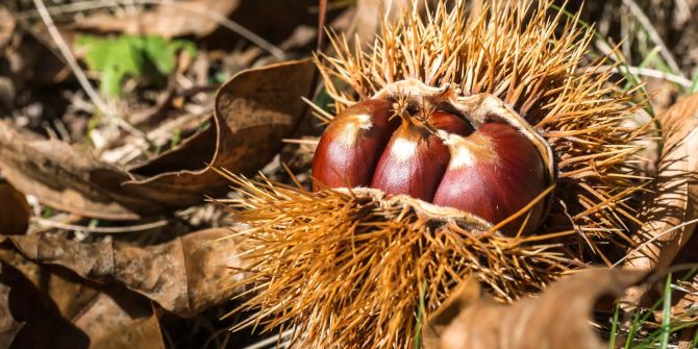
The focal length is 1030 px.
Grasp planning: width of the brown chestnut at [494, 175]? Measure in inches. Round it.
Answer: 1 inch
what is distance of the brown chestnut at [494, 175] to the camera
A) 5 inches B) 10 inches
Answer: B) 10 inches
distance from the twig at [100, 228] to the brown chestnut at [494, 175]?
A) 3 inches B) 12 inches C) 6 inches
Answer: C) 6 inches
